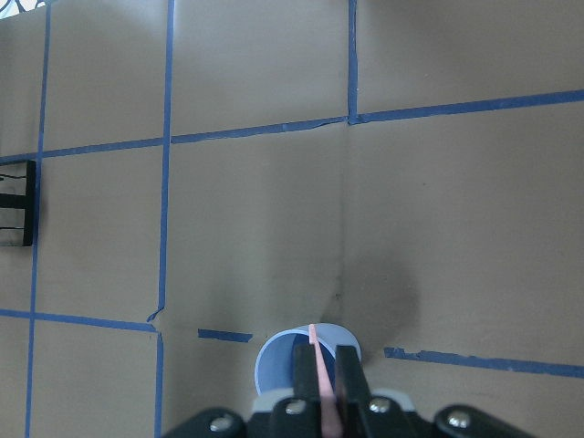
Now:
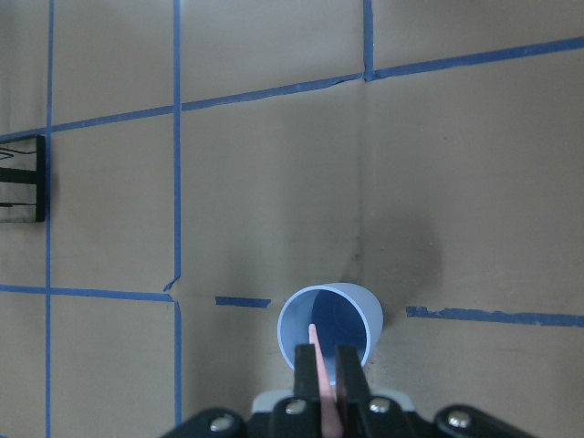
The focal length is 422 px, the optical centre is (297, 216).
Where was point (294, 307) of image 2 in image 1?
[272, 350]
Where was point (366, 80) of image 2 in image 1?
[349, 124]
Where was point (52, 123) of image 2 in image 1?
[43, 149]
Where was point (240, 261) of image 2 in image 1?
[223, 295]
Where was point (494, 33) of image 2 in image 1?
[472, 85]
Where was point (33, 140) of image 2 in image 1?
[24, 164]
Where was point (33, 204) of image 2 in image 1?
[21, 229]
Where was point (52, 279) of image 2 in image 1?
[37, 304]
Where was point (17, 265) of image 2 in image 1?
[3, 289]
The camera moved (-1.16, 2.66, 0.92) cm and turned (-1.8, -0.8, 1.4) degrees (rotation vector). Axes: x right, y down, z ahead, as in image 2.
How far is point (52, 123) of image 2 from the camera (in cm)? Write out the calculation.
In image 1: (43, 149)
Lens distortion: small
With the camera's turn undone = (43, 149) rotated by (1.8, 0.8, -1.4) degrees = (48, 142)
Disparity in y = 142 - 123 = 19 px
Pixels from centre = 142 - 216 = -74 px
Depth = (focal length * move down - pixels from centre * move ahead) / disparity = (422 * 2.66 - (-74) * 0.92) / 19 = (1122.52 - (-68.08)) / 19 = 1190.6 / 19 = 62.7 cm
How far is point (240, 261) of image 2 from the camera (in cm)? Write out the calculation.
In image 1: (223, 295)
Lens distortion: small
With the camera's turn undone = (223, 295) rotated by (1.8, 0.8, -1.4) degrees = (231, 283)
Disparity in y = 283 - 261 = 22 px
Pixels from centre = 283 - 216 = 67 px
Depth = (focal length * move down - pixels from centre * move ahead) / disparity = (422 * 2.66 - 67 * 0.92) / 22 = (1122.52 - 61.64) / 22 = 1060.88 / 22 = 48.2 cm
